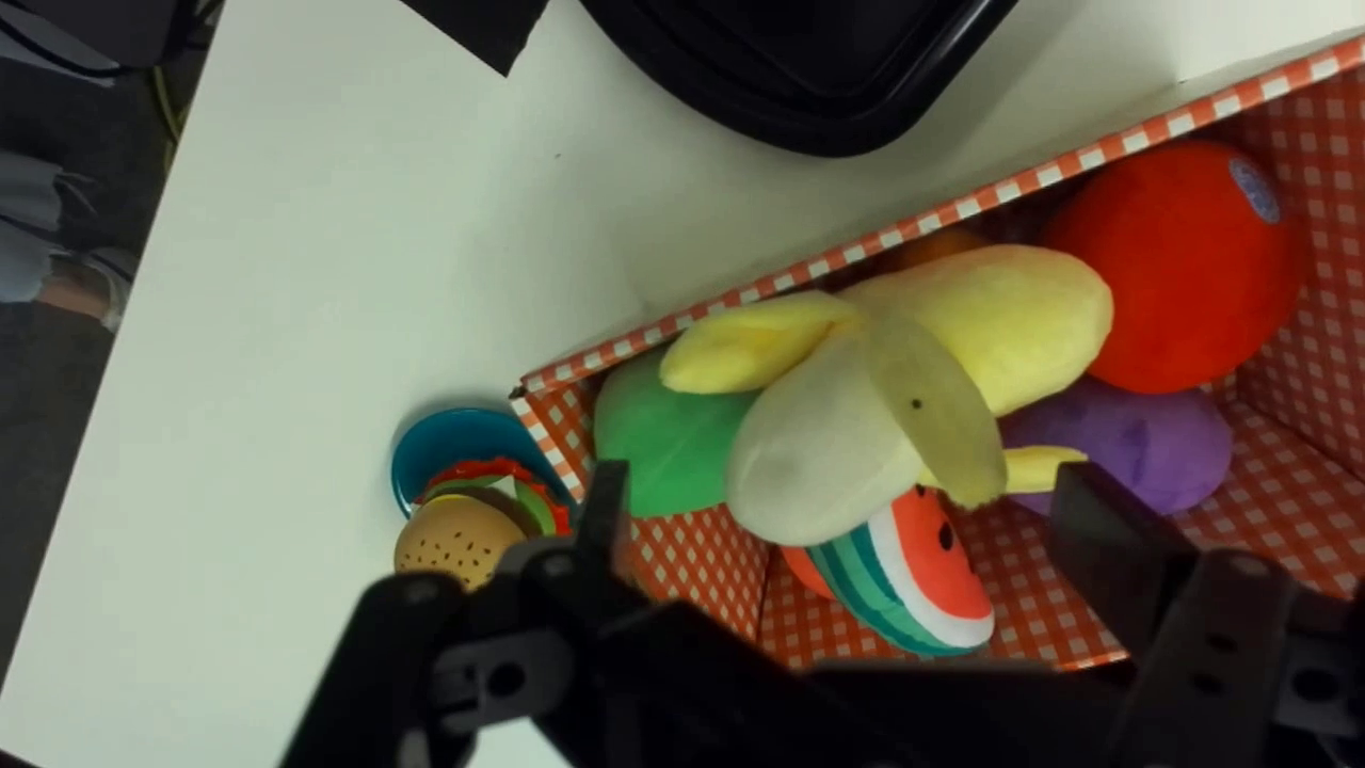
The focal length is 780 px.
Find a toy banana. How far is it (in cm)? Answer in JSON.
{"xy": [908, 372], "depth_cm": 17.7}
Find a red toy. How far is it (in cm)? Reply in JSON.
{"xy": [1184, 268], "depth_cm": 22.6}
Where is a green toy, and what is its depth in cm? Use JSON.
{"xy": [671, 454], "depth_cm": 25.3}
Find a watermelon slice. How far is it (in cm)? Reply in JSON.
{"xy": [932, 572], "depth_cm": 26.7}
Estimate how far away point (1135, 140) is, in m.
0.199
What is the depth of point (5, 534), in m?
1.607
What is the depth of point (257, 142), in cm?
32.9
